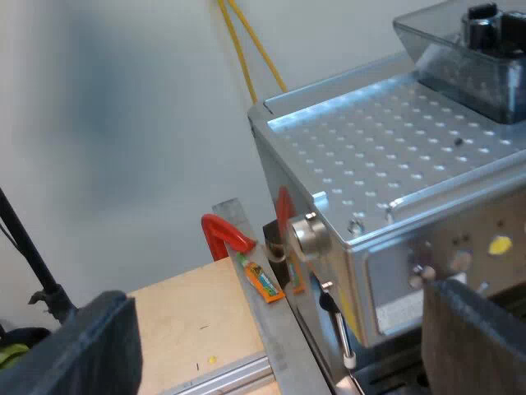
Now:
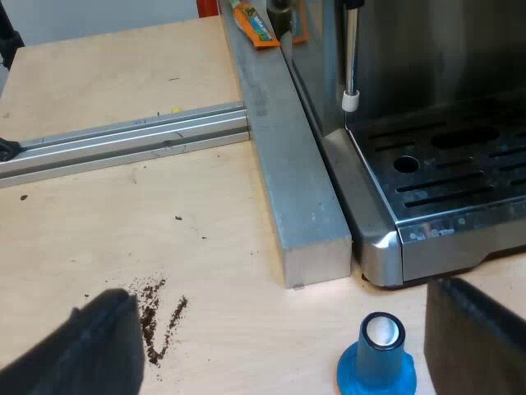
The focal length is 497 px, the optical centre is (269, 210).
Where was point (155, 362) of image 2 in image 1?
out of view
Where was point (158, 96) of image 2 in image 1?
[194, 347]
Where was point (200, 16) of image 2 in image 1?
[214, 259]
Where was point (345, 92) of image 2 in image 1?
[345, 355]
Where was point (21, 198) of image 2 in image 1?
out of view
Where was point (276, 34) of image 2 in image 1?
[280, 285]
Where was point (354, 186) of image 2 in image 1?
out of view
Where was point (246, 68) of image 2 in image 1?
[263, 323]
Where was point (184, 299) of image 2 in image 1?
out of view
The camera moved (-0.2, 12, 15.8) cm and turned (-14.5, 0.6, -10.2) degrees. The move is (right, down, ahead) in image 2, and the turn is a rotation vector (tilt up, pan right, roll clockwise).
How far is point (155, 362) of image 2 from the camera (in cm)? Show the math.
Same point in image 1: out of view, so can't triangulate
Estimated depth ≈ 35.4 cm
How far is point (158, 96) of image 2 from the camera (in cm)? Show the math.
Same point in image 1: (194, 347)
Lens distortion: small
Corrected for the turn = (194, 347) rotated by (14.5, -0.6, 10.2) degrees = (180, 203)
Shift in y = 203 - 96 = 107 px
Pixels from centre = 203 - 210 = -7 px
Depth = (focal length · move down - pixels from centre · move ahead) / shift = (497 · 12 - (-7) · 15.8) / 107 = (5964 - (-110.6)) / 107 = 6074.6 / 107 = 56.8 cm
